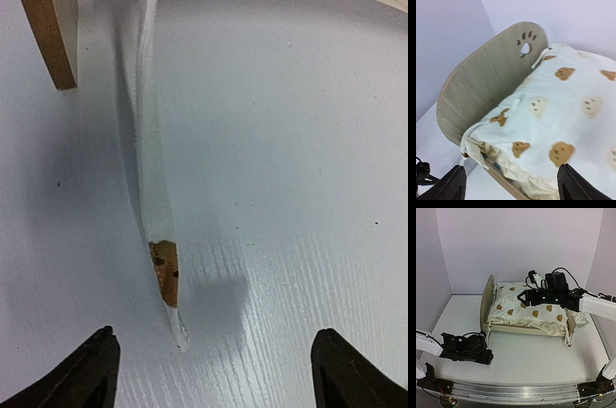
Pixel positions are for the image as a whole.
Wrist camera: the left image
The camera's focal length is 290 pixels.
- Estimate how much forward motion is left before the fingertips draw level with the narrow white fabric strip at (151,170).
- Approximately 0.080 meters.
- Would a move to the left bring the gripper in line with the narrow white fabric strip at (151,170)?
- yes
